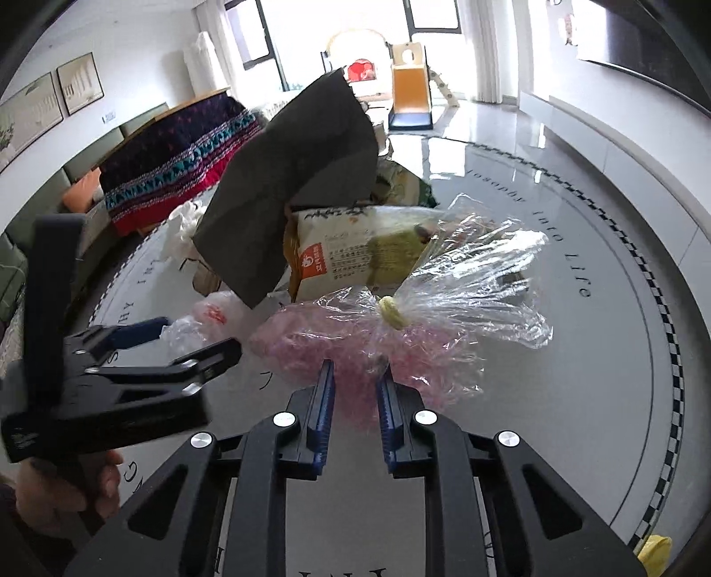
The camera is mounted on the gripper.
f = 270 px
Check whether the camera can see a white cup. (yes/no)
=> no
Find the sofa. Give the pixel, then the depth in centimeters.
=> [178, 160], 99 cm
